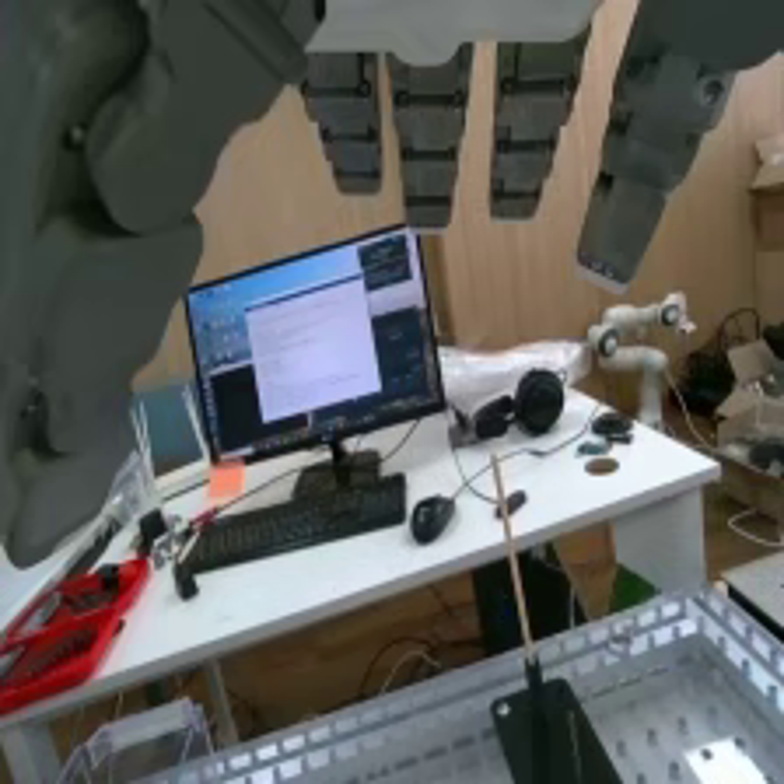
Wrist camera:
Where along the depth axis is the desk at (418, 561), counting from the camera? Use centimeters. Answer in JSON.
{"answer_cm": 74.5}
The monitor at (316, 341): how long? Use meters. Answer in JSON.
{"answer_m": 0.519}
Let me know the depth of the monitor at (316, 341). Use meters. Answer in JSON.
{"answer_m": 1.045}
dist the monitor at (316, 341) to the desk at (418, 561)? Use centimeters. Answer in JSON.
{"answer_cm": 46.0}
